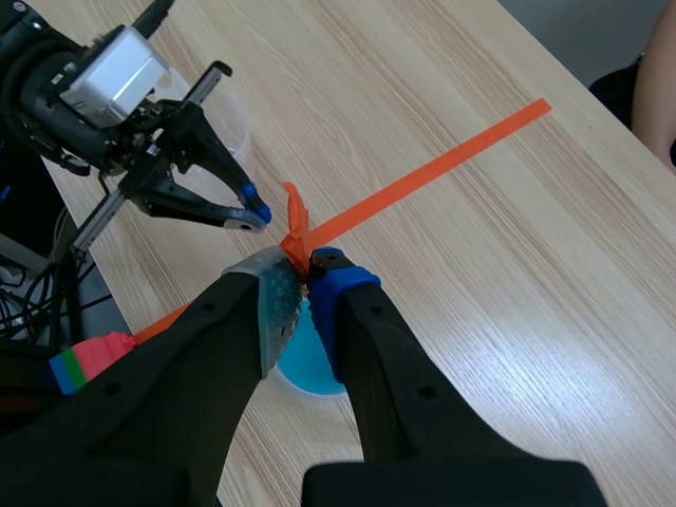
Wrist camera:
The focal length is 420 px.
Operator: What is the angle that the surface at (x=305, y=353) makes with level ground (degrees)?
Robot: 2
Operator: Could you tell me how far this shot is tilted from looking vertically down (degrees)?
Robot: 19
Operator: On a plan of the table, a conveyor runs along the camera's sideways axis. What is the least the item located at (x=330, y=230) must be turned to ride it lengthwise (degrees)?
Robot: 33
